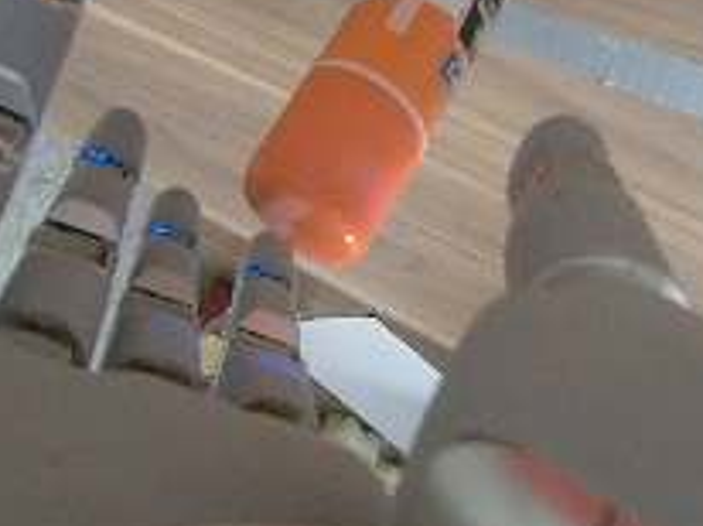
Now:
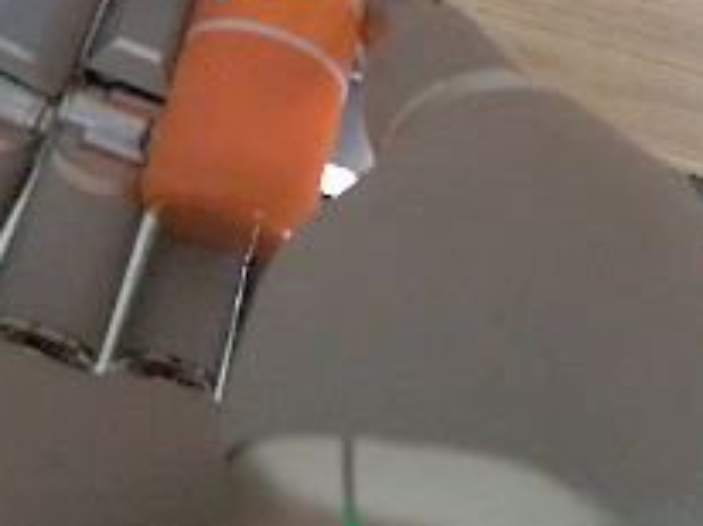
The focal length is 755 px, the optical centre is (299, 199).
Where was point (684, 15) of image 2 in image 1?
out of view
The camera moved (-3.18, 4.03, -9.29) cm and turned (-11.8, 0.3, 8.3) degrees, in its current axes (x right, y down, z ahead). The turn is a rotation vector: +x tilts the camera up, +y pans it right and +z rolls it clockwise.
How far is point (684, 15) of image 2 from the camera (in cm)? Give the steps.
Same point in image 1: out of view, so can't triangulate
Depth by eye ≈ 36.0 cm
